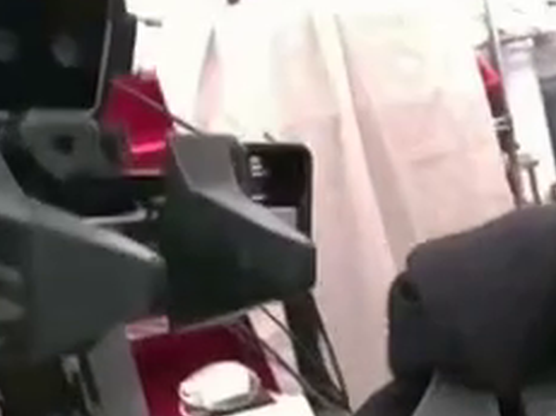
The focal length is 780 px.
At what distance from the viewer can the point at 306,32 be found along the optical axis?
2.047m

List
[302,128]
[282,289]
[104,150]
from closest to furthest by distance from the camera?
[282,289] < [104,150] < [302,128]

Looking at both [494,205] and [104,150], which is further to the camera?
[494,205]

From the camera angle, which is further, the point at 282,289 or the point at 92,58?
the point at 92,58

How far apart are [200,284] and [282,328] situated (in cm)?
105.2

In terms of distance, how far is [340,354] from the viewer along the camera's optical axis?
2.035m

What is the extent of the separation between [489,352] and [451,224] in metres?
2.106

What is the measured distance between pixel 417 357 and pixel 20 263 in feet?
0.392

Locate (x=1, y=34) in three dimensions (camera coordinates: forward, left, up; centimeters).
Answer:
(24.7, 8.0, 5.1)

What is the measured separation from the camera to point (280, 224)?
0.689 ft

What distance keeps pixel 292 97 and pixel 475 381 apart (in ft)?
6.439

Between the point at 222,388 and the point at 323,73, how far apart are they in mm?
1061

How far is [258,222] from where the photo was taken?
0.212 meters

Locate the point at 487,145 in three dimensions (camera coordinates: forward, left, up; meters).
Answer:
(2.212, -0.615, 0.184)

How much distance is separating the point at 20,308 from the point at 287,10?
1.927 metres

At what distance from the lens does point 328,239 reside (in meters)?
2.037

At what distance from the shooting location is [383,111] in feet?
6.883

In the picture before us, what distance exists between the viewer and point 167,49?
77.63 inches

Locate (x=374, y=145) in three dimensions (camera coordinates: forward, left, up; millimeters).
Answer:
(2078, -265, 167)

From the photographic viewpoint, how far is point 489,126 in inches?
87.40

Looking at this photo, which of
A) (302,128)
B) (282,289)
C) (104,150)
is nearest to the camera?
(282,289)

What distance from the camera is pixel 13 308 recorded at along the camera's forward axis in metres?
0.193
